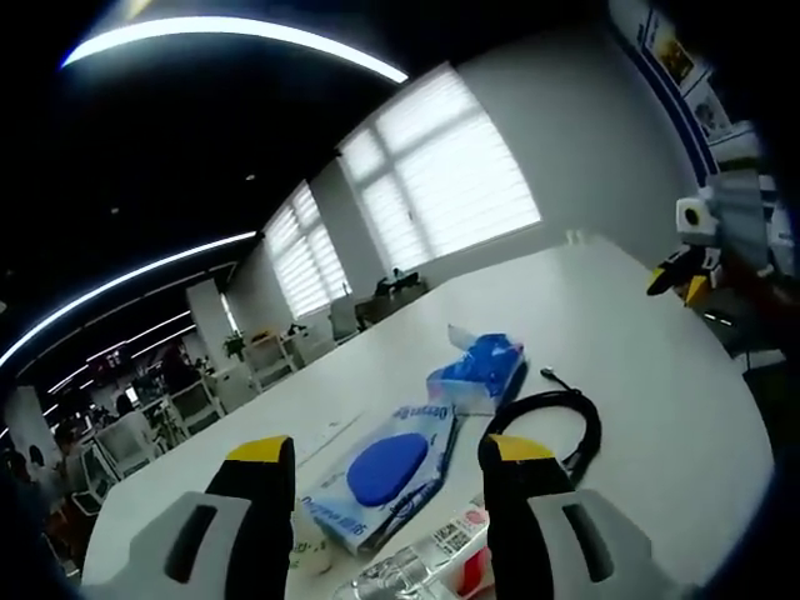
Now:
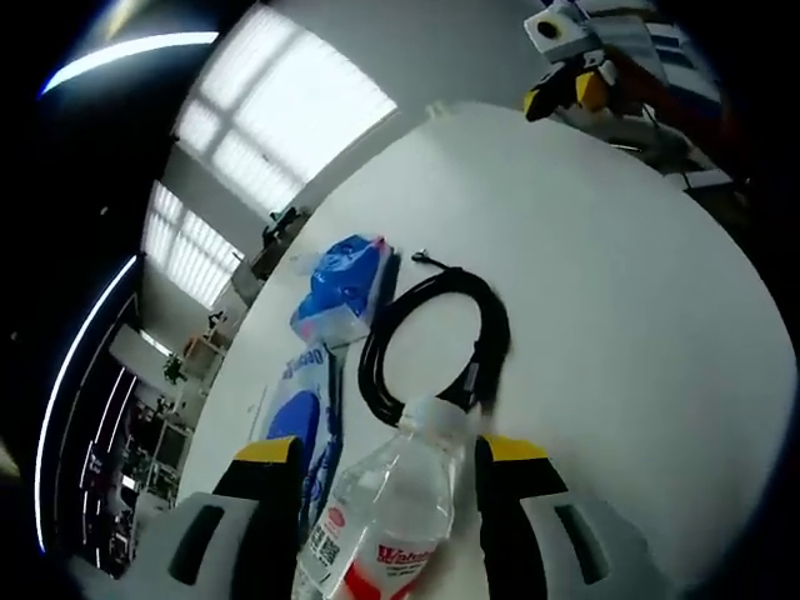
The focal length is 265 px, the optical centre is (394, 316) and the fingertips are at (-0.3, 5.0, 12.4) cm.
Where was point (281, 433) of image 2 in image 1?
[376, 458]
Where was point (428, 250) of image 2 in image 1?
[553, 369]
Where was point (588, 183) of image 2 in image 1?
[677, 355]
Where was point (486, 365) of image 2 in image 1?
[584, 457]
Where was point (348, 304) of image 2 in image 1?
[487, 384]
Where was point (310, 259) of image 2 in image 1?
[466, 336]
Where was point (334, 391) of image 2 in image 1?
[449, 444]
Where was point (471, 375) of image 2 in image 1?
[575, 460]
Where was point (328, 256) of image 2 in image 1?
[481, 341]
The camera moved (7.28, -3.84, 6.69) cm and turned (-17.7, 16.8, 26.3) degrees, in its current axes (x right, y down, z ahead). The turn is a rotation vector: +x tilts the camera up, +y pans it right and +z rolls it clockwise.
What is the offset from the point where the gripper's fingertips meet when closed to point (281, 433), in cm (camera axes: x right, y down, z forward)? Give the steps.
Same point in image 1: (376, 458)
Lens distortion: too large to triangulate
Estimated depth ≈ 24.0 cm
Right of the camera ≈ -11.8 cm
Down from the camera ≈ 12.2 cm
Offset = (right, down, depth) - fingertips = (-11.8, 12.2, 24.0) - (-0.3, 5.0, 12.4) = (-11.5, 7.2, 11.6) cm
Between the fingers? no
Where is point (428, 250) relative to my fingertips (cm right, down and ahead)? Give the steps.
Same point in image 1: (553, 369)
Lens distortion: too large to triangulate
Estimated depth ≈ 29.4 cm
Right of the camera ≈ 3.8 cm
Down from the camera ≈ -7.5 cm
Offset = (right, down, depth) - fingertips = (3.8, -7.5, 29.4) - (-0.3, 5.0, 12.4) = (4.1, -12.5, 17.0) cm
Between the fingers? no
